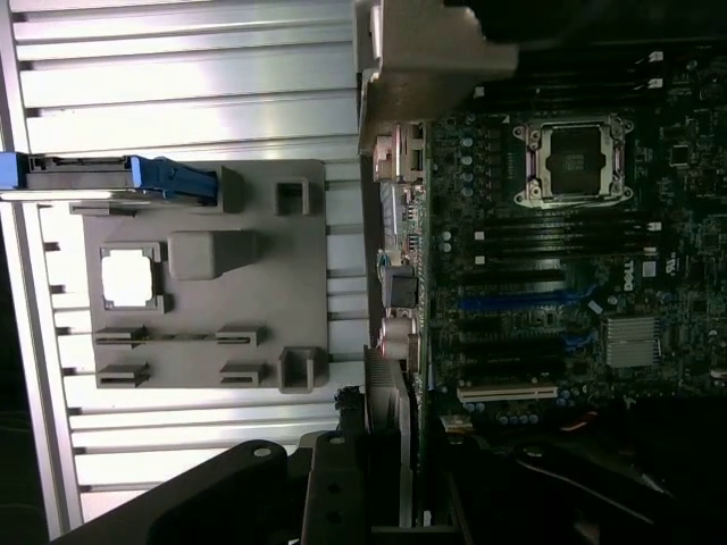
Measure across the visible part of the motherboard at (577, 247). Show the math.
Physical size ≈ 29.3 cm
Endpoints: (550, 75), (603, 403)
Apparent size = √((603 − 550)² + (403 − 75)²) = 332 px
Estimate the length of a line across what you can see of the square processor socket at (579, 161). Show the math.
Physical size ≈ 8.4 cm
Endpoints: (526, 163), (624, 161)
Apparent size = √((624 − 526)² + (163 − 161)²) = 98 px
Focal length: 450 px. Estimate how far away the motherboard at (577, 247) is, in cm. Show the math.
Distance from the camera = focal length × physical size ÷ apparent size = 450 × 29.3 ÷ 332 = 39.7 cm
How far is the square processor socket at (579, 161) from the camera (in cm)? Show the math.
Distance from the camera = focal length × physical size ÷ apparent size = 450 × 8.4 ÷ 98 = 38.6 cm
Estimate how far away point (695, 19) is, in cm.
33.7
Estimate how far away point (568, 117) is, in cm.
37.4
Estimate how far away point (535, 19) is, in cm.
32.1
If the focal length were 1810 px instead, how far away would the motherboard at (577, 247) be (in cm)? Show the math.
Distance from the camera = focal length × physical size ÷ apparent size = 1810 × 29.3 ÷ 332 = 159.7 cm
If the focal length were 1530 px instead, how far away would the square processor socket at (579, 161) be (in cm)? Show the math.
Distance from the camera = focal length × physical size ÷ apparent size = 1530 × 8.4 ÷ 98 = 131.1 cm
